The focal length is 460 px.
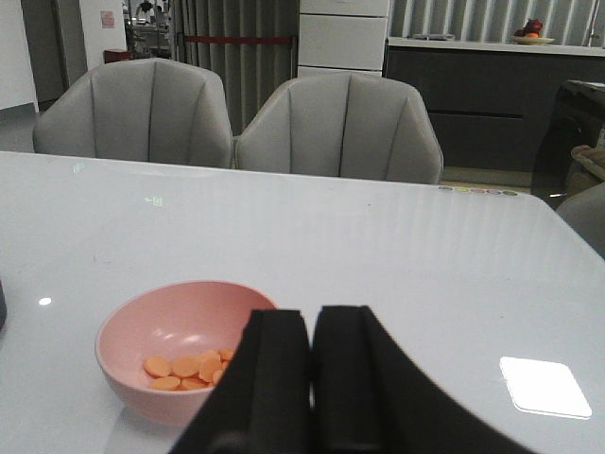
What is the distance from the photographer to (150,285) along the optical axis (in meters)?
0.503

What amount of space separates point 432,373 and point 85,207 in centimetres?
54.4

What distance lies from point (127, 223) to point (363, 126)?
0.649 metres

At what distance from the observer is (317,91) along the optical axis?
1.136 metres

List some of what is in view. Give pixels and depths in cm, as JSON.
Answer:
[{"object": "bowl", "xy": [175, 344], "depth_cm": 39.8}]

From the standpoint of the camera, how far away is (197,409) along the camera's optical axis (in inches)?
11.55

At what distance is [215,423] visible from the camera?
72 mm

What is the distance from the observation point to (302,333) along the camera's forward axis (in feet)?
0.326

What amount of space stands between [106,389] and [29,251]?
0.279m

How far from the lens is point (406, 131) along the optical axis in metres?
1.048

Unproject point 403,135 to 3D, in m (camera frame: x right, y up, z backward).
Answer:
(0.233, 0.182, -1.054)

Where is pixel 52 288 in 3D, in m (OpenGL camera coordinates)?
(-0.257, -0.076, -0.488)

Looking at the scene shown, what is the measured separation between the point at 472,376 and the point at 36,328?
0.386 metres

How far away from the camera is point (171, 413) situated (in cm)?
29.3

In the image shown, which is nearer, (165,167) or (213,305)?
(213,305)

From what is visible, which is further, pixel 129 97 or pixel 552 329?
pixel 129 97

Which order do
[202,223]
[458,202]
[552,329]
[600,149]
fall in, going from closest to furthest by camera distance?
[552,329], [202,223], [458,202], [600,149]

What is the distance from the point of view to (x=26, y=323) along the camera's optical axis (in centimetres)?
43.2
